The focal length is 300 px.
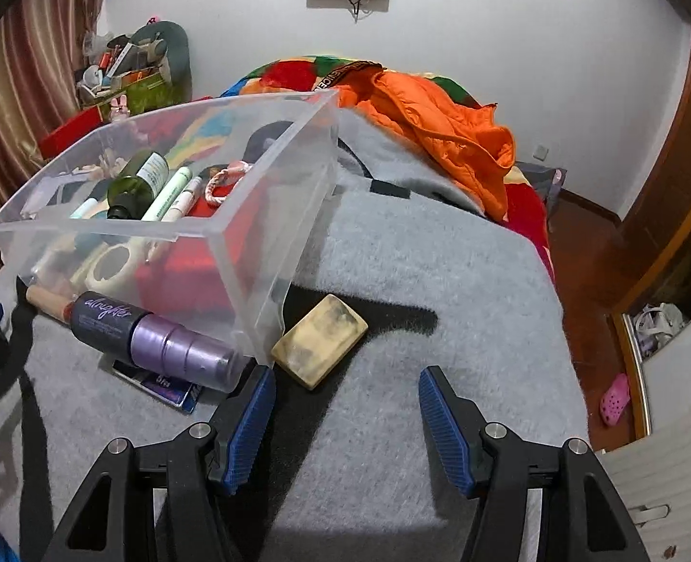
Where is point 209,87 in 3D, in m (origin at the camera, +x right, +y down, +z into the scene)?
(-0.850, -1.239, 1.445)

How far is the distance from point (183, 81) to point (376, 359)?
6.680 ft

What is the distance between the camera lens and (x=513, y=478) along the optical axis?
0.051m

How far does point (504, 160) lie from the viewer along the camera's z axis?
0.381m

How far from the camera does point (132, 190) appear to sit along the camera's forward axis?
166 millimetres

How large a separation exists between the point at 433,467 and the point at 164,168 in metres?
0.268

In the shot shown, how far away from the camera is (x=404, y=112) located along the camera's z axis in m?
0.349

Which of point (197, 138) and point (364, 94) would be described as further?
point (364, 94)

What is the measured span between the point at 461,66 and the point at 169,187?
1636mm

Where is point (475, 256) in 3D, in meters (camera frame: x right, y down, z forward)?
(0.081, -0.017, 0.175)

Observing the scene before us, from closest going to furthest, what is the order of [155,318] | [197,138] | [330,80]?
[155,318] < [197,138] < [330,80]

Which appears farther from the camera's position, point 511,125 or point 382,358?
point 511,125

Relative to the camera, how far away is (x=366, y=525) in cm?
8.0

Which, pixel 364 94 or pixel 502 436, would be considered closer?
pixel 502 436

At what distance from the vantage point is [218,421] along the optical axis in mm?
75

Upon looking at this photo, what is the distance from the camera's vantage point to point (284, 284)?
0.446 feet

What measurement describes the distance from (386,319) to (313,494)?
0.083m

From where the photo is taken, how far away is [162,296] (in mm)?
96

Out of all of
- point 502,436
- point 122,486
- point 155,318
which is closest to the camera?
point 122,486

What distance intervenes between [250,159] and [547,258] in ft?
1.701

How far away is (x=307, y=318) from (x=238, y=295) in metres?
0.046

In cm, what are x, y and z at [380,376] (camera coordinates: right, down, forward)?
(1.5, 4.0, 12.0)

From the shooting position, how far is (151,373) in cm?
10.7
